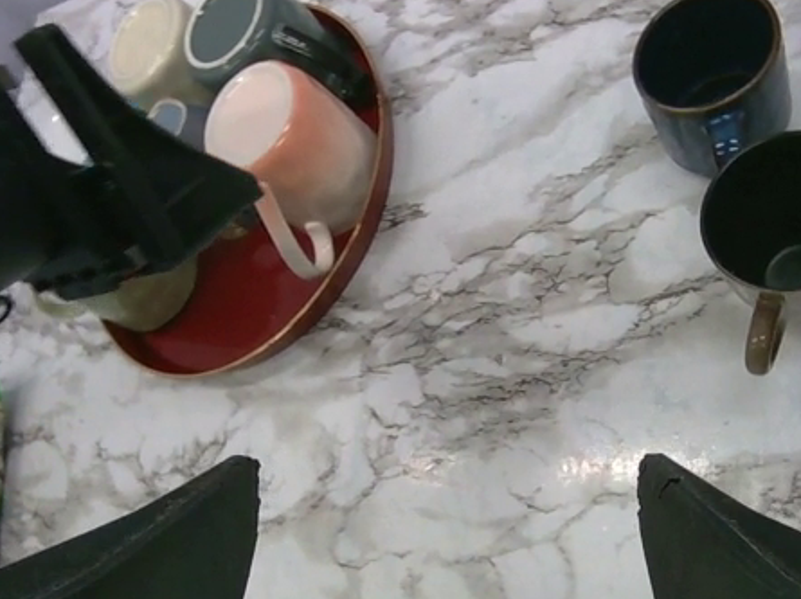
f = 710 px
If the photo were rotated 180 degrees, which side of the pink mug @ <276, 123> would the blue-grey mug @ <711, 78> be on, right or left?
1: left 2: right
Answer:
1
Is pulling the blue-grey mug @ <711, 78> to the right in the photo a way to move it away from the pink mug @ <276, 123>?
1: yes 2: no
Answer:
1
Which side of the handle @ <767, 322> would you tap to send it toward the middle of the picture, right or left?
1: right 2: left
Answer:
1
